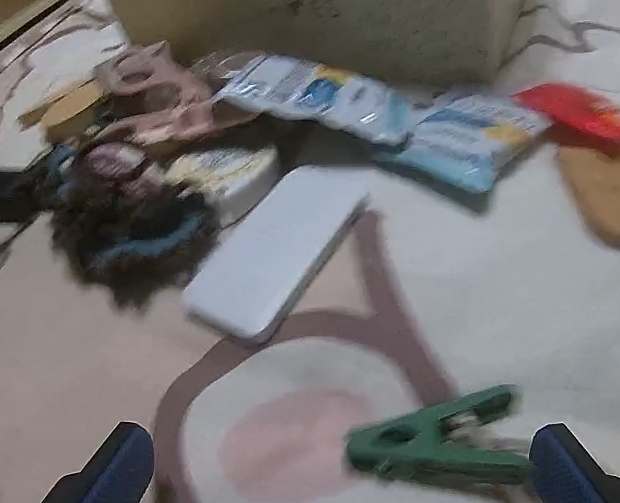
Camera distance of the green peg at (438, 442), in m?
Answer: 0.109 metres
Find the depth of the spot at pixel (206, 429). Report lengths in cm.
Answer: 13.0 centimetres
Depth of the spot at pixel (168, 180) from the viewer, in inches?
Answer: 8.0 inches
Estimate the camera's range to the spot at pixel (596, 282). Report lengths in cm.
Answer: 13.9 centimetres
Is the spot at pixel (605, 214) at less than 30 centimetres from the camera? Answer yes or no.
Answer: yes
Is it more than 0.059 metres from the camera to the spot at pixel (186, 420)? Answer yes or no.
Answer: yes
